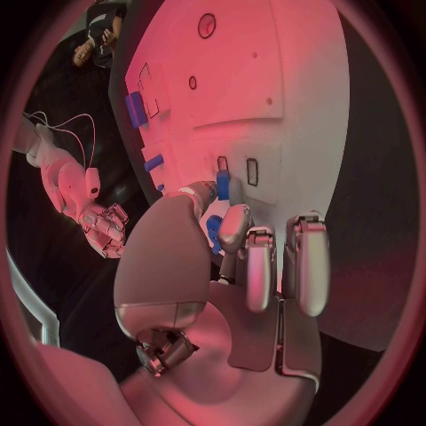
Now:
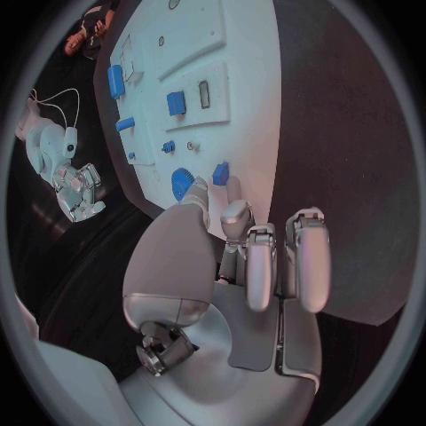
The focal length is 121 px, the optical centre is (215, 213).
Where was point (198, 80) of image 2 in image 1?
[246, 154]
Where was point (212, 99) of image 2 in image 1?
[261, 181]
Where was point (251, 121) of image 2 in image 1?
[297, 210]
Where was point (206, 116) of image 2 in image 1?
[252, 192]
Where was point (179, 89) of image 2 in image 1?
[221, 153]
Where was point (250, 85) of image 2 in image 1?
[305, 180]
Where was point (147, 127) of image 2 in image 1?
[178, 167]
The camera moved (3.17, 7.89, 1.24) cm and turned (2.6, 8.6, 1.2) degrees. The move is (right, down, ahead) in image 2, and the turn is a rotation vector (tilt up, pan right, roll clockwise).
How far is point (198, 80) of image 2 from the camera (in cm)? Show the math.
Same point in image 1: (246, 154)
Lens distortion: too large to triangulate
Depth by eye ≈ 10.6 cm
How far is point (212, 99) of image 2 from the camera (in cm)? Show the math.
Same point in image 1: (261, 181)
Lens distortion: too large to triangulate
Depth by eye ≈ 11.2 cm
